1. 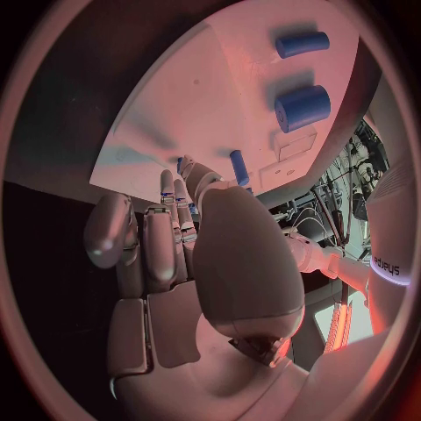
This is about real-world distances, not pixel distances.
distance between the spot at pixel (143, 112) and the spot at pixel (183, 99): 37 mm.
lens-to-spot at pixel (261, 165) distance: 214 mm.
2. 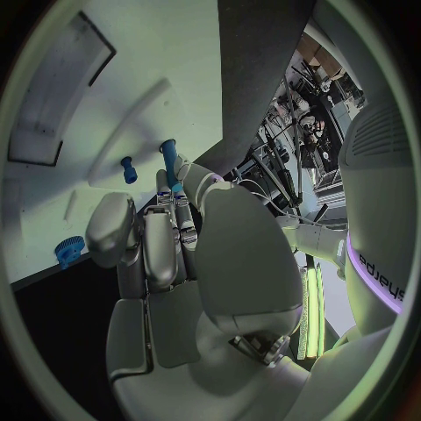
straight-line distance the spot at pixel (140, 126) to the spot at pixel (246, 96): 159 mm.
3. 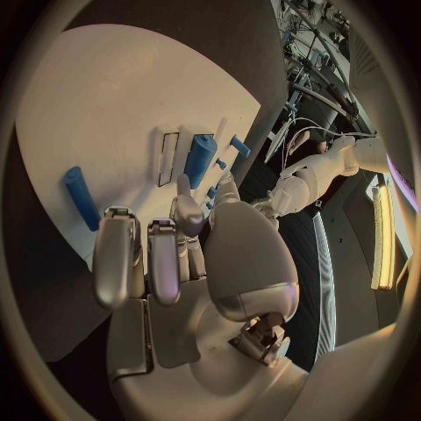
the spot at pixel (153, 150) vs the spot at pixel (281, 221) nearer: The spot at pixel (153, 150).
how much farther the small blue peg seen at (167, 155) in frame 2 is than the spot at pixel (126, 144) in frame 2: 35 mm.
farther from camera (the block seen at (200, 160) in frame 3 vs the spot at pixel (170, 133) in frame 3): The block seen at (200, 160) in frame 3.
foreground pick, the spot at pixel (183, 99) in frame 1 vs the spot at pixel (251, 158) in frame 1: The spot at pixel (183, 99) in frame 1.
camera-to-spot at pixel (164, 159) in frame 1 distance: 145 mm.
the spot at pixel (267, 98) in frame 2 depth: 177 mm.
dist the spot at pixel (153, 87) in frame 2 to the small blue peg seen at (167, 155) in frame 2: 62 mm.
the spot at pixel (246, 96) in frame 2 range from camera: 148 mm.
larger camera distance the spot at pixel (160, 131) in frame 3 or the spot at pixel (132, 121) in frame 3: The spot at pixel (160, 131) in frame 3.
